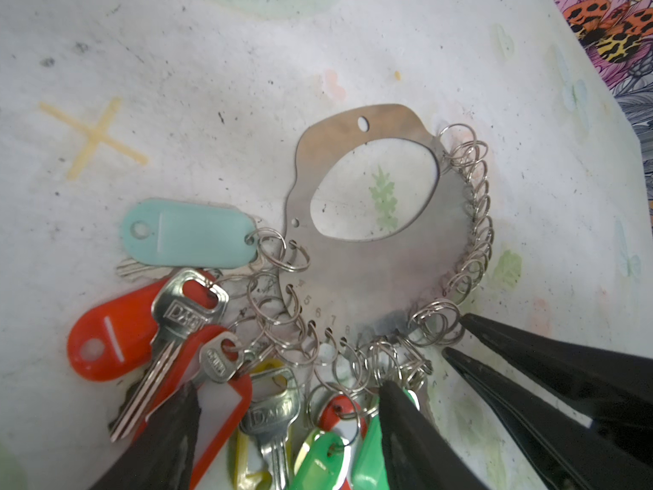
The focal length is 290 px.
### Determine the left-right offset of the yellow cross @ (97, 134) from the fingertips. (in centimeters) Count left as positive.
6.4

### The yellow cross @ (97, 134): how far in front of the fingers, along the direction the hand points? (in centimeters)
4.2

